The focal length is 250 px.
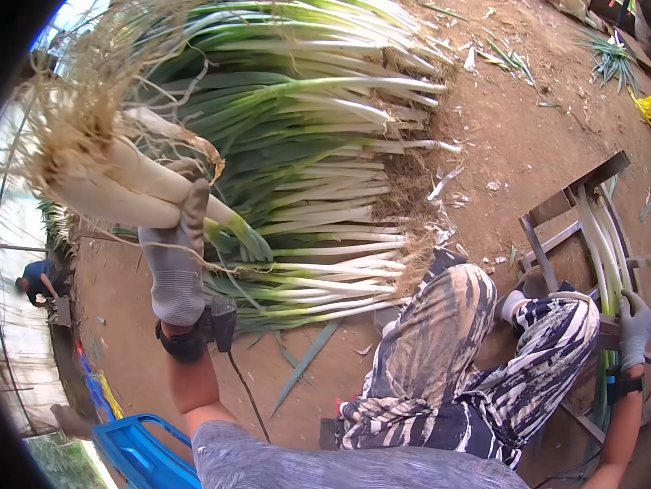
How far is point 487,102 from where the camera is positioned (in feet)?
2.11

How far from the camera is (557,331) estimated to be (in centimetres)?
23.0

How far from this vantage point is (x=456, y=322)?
28.1cm

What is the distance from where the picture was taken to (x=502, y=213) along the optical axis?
608mm

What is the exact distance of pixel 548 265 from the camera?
39.2cm

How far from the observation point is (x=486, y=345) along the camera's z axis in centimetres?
57.9

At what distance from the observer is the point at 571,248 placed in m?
0.50

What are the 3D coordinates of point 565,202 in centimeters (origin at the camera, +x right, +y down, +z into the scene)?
(41.6, -8.0, 28.2)

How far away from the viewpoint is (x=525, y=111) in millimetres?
588

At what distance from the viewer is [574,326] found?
204 millimetres

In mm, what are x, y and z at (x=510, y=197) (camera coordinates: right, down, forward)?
(557, -150, 601)

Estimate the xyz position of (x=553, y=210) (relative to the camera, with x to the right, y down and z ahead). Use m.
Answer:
(0.429, -0.071, 0.327)
